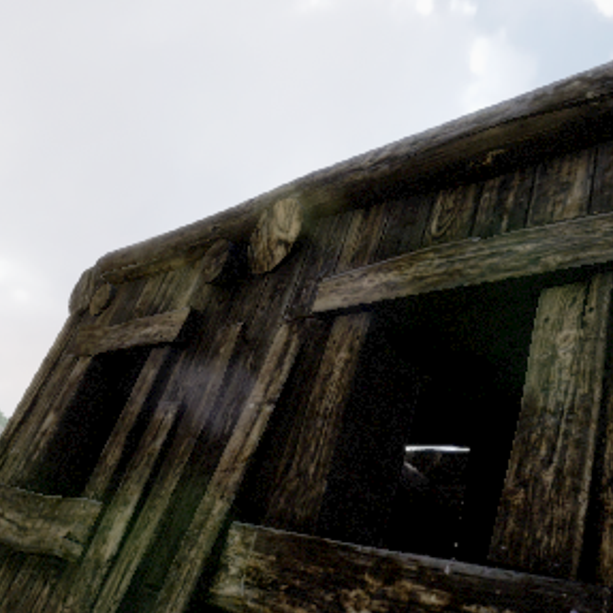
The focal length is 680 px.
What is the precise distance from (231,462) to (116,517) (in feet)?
2.51

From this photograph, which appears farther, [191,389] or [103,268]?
[103,268]

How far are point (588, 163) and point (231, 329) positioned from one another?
1773mm

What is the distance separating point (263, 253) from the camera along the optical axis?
3617 millimetres

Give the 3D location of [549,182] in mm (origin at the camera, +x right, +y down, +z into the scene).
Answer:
(894, -462, 2601)

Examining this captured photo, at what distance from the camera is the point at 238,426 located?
292cm

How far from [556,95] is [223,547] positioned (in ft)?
7.07

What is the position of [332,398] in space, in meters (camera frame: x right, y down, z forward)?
(0.09, 0.35, 2.63)

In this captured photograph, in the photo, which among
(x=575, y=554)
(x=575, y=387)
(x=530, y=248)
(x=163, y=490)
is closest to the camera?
(x=575, y=554)

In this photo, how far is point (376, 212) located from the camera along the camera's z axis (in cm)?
323

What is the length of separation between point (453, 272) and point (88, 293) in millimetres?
3384

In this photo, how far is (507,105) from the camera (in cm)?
290

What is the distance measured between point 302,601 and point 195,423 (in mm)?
1243

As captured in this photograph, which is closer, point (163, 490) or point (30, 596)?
point (163, 490)

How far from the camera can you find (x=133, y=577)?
2802 mm

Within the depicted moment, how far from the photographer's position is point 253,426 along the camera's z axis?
285 centimetres

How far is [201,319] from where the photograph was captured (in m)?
3.80

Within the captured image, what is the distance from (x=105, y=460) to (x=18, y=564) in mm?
783

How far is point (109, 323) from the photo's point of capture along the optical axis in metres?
4.65

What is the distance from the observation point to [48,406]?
14.9 ft

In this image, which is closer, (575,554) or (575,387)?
(575,554)

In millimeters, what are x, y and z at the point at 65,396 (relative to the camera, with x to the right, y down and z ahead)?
(-1571, 579, 4329)

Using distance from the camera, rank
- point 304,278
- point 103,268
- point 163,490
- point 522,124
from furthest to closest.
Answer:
point 103,268
point 304,278
point 163,490
point 522,124
